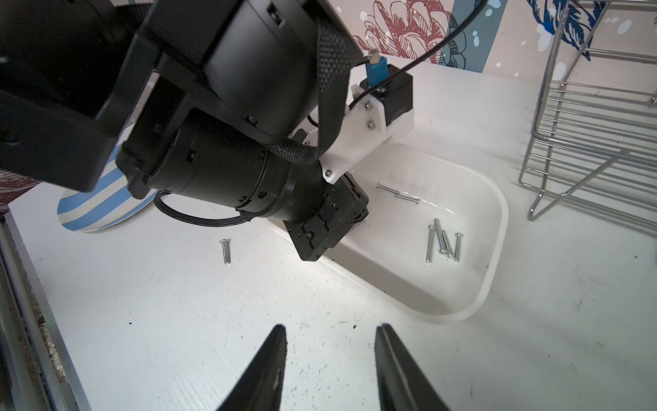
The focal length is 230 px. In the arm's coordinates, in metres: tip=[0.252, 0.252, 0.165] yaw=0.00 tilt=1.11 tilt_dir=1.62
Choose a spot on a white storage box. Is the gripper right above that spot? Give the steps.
White storage box: pixel (498, 228)
Where the gripper would land: (346, 366)
Error right in the picture ≈ 0.144 m
Error up in the picture ≈ 0.093 m
Picture right, in the arm's axes = (cos(yaw), sin(yaw)) = (cos(0.00), sin(0.00)) = (1.000, 0.000)
Picture up, in the arm's axes = (-sin(yaw), cos(yaw)) = (0.000, 1.000)
Move = error right × picture right + error up × picture up = 0.144 × (1.000, 0.000) + 0.093 × (0.000, 1.000) = (0.144, 0.093) m
Target = tip + move = (0.252, 0.252) + (0.144, 0.093) = (0.396, 0.345) m
Length of the move = √(0.144² + 0.093²) = 0.171 m
Lined up (within 0.02 m)? 0.171 ≥ 0.02, so no
